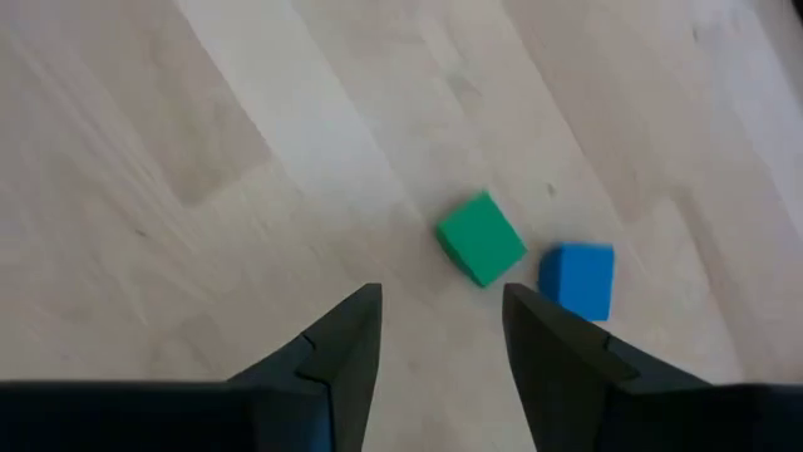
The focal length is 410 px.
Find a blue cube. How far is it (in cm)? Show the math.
Pixel: (577, 279)
Edge pixels: (539, 277), (611, 283)
Apparent span = √((611 - 539)² + (283 - 277)²) = 72 px
True span ≈ 3.5 cm
Depth = focal length × true span / apparent span = 410 × 3.5 / 72 = 19.9 cm
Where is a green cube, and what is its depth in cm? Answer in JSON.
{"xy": [481, 236], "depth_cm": 19.4}
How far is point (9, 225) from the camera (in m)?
0.18
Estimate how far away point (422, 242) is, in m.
0.21
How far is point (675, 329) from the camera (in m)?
0.23
